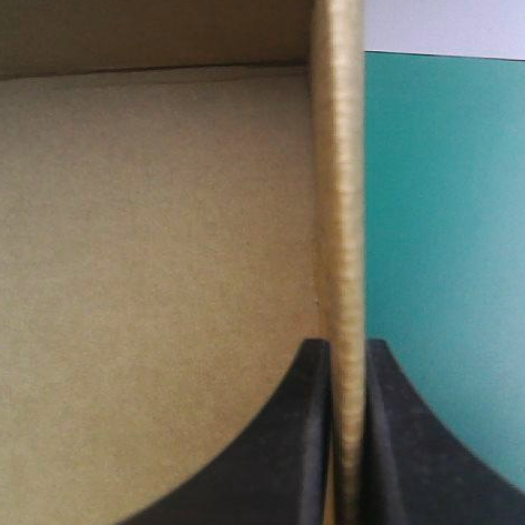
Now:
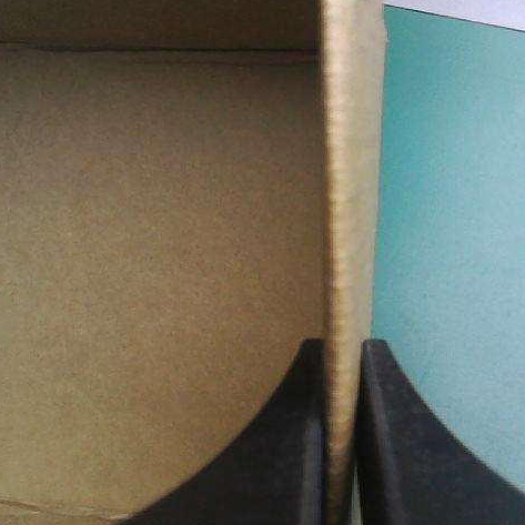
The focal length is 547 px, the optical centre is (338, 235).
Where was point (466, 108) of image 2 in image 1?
[460, 136]
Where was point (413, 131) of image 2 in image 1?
[412, 162]
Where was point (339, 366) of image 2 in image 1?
moved
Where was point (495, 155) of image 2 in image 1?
[486, 177]
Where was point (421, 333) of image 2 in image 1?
[419, 344]
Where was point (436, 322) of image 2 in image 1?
[433, 333]
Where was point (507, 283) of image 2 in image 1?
[498, 294]
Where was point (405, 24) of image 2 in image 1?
[405, 68]
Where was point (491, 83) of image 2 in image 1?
[482, 112]
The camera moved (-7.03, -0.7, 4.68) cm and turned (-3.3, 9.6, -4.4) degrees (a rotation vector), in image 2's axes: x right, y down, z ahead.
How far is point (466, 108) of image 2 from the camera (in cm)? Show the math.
Match in image 1: (460, 136)
Lens distortion: small
Corrected for the turn = (460, 136) rotated by (3.3, -9.6, 4.4) degrees = (376, 112)
Parallax in x = 376 - 466 = -90 px
Pixels from centre = 376 - 338 = 38 px
Depth = (focal length × move right - pixels from centre × move ahead) / parallax = (547 × (-7.03) - 38 × 4.68) / (-90) = (-3845.41 - 177.84) / (-90) = -4023.25 / (-90) = 44.7 cm
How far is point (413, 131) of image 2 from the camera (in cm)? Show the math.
Match in image 1: (412, 162)
Lens distortion: small
Corrected for the turn = (412, 162) rotated by (3.3, -9.6, 4.4) degrees = (327, 133)
Parallax in x = 327 - 413 = -86 px
Pixels from centre = 327 - 338 = -11 px
Depth = (focal length × move right - pixels from centre × move ahead) / parallax = (547 × (-7.03) - (-11) × 4.68) / (-86) = (-3845.41 - (-51.48)) / (-86) = -3793.93 / (-86) = 44.1 cm
